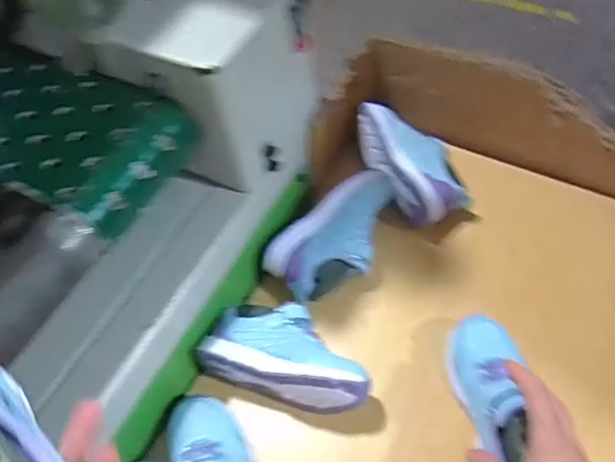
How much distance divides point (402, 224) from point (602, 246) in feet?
0.724

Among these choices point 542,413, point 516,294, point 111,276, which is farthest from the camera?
point 516,294

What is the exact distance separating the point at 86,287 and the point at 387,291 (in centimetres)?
32.3

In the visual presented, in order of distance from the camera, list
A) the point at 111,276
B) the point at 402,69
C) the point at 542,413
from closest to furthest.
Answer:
1. the point at 542,413
2. the point at 111,276
3. the point at 402,69

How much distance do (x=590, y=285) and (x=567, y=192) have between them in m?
0.118

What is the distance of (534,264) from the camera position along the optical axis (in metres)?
0.638

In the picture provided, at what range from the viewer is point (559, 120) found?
65.2cm

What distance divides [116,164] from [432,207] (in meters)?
0.352

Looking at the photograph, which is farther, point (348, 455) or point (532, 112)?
point (532, 112)

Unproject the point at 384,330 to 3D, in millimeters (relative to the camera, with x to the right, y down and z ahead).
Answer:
(85, 110, 628)

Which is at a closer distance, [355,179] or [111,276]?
[111,276]

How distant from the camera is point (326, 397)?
1.824 feet

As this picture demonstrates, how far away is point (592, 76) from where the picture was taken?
199.8 cm

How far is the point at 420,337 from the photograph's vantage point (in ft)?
2.029

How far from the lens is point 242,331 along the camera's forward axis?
0.589 m

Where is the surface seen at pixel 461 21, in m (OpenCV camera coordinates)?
(0.618, -0.841, 2.271)

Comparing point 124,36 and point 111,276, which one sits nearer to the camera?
point 124,36

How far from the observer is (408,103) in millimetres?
758

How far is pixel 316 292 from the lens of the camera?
642 millimetres

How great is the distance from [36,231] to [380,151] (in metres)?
0.404

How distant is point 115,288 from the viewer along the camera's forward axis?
0.551 metres

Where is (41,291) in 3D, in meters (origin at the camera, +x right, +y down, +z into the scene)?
(-0.203, 0.046, 0.435)

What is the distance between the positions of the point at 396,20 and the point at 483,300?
206.8 cm
